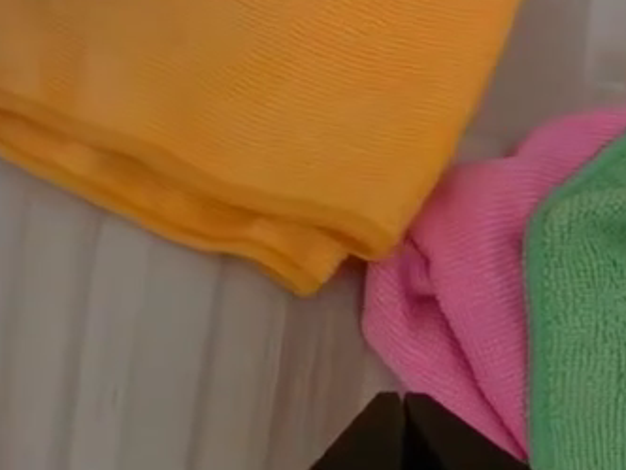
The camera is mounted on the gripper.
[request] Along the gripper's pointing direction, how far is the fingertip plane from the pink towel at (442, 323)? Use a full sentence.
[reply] The remaining forward travel before the fingers are even with the pink towel at (442, 323) is 7.3 cm.
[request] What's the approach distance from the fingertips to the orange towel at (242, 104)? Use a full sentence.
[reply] The axial distance from the jaws to the orange towel at (242, 104) is 7.4 cm.
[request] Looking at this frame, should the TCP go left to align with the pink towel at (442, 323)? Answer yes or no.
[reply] no
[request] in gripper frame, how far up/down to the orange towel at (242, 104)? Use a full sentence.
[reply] The gripper's vertical error to the orange towel at (242, 104), expressed in its own frame, is 5.4 cm up.
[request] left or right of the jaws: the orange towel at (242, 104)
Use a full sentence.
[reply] To line up with the orange towel at (242, 104), the gripper must shift left.
